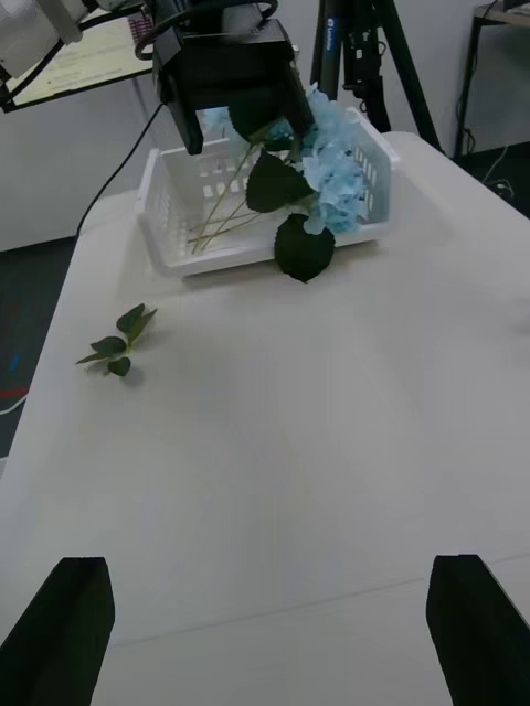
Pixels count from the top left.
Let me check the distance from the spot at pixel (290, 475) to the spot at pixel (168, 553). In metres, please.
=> Straight line: 0.125 metres.
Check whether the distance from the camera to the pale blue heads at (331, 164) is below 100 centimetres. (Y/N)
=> Y
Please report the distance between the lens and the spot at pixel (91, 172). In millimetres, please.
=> That's 2113 millimetres.
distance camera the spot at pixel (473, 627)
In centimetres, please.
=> I'd say 8.3 centimetres.
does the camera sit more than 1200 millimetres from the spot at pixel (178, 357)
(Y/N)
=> N
